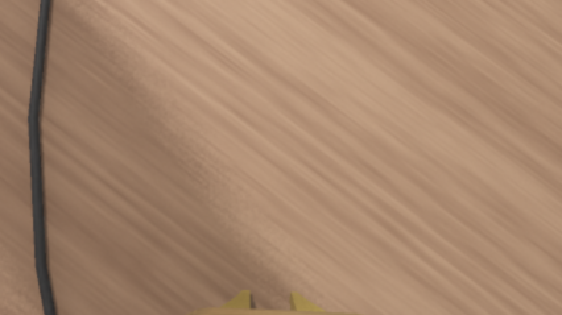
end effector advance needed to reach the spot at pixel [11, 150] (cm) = 0.9
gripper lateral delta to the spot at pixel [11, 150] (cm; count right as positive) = -10.5
